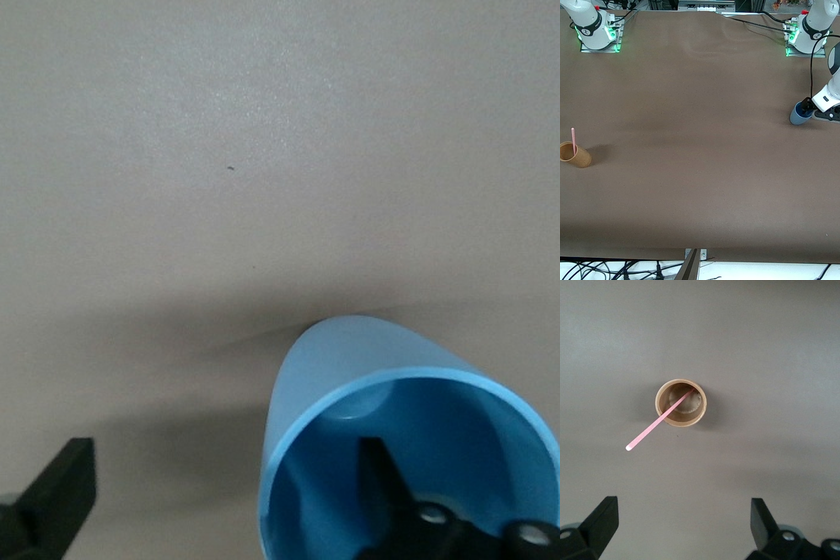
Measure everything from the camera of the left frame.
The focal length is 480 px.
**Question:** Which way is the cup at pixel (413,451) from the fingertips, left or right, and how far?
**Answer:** Right by 7.0 centimeters

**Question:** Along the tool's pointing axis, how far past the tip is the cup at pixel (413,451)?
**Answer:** About 1.6 centimeters

